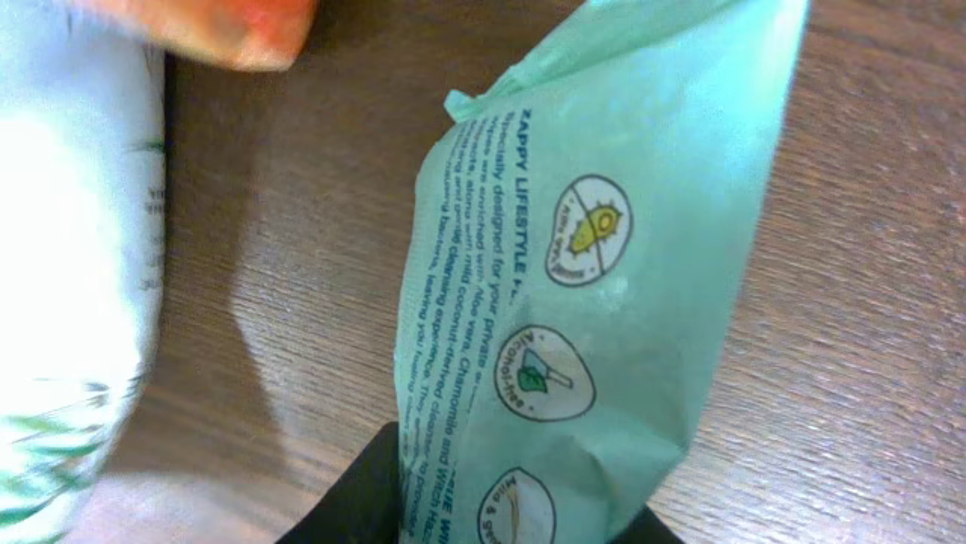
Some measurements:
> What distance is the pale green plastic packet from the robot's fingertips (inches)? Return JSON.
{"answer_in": 2.3}
